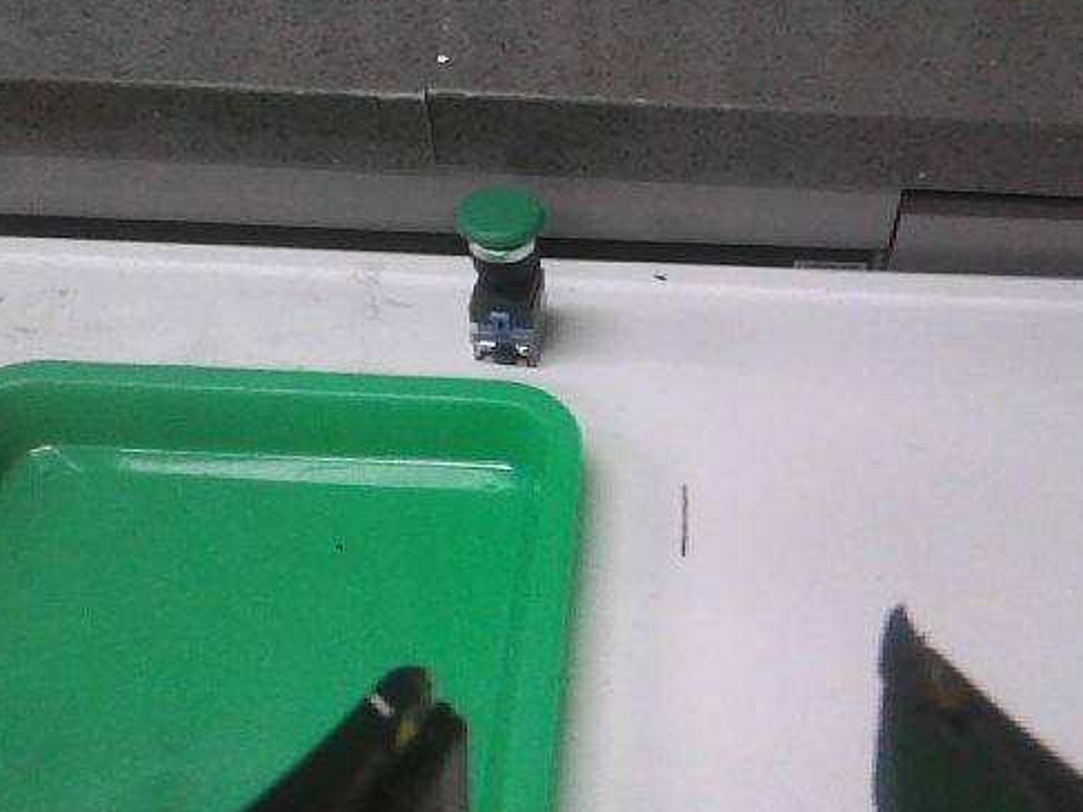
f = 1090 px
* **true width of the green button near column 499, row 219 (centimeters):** 3.7
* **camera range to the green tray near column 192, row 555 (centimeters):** 43.2
